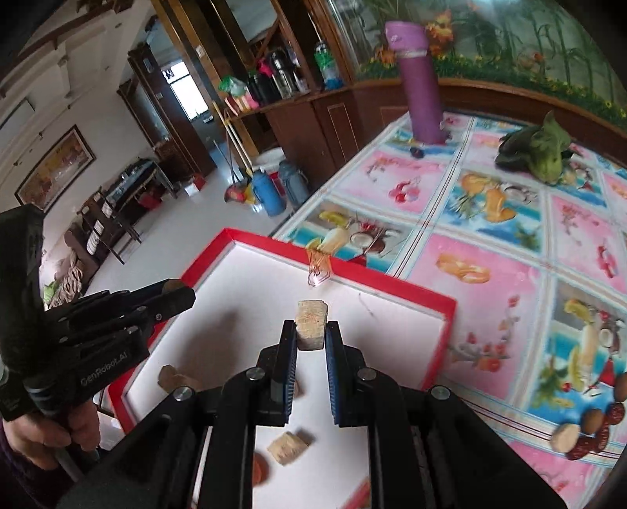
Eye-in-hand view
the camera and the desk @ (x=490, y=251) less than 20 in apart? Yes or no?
Yes
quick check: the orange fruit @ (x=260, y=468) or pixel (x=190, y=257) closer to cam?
The orange fruit @ (x=260, y=468) is nearer the lens.
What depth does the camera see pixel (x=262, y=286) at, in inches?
Close to 9.5 in.
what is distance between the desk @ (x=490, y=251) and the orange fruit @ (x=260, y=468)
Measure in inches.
That's roughly 10.6 in.
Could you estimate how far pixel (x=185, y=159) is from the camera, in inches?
119.3 in.
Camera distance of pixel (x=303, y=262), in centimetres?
Looks like 23.3 cm.
